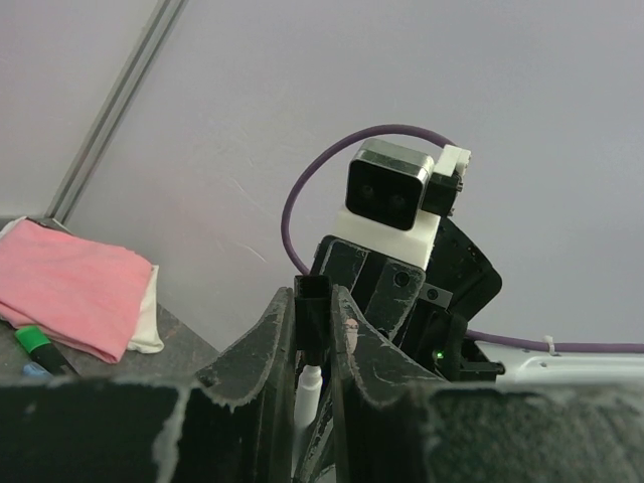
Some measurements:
1. Estimate how far from the lens point (48, 226) is. (in inches) Reply in plain English.
Point (48, 226) lies at roughly 29.8 inches from the camera.
2. Estimate how far from the lens point (615, 263) is. (in inches) Reply in plain English.
Point (615, 263) lies at roughly 24.5 inches from the camera.
3. Estimate how far from the lens point (554, 327) is. (in inches) Reply in plain English.
Point (554, 327) lies at roughly 25.5 inches from the camera.
4. Estimate how far from the lens point (635, 370) is. (in inches) Reply in plain English.
Point (635, 370) lies at roughly 13.0 inches from the camera.
5. Estimate how far from the lens point (542, 172) is. (in inches) Reply in plain English.
Point (542, 172) lies at roughly 25.0 inches from the camera.
